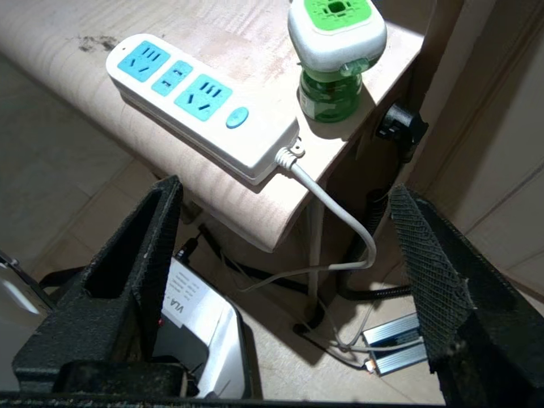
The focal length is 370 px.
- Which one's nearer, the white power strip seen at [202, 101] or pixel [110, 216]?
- The white power strip seen at [202, 101].
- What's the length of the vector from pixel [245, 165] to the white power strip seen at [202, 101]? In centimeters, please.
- approx 6.5 cm
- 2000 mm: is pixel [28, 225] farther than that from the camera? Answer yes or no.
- No.
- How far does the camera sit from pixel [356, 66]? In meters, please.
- The camera is 0.226 m from pixel [356, 66].
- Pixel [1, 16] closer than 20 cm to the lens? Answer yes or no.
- No.
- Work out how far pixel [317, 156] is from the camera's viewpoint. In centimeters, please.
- Roughly 29.0 cm from the viewpoint.
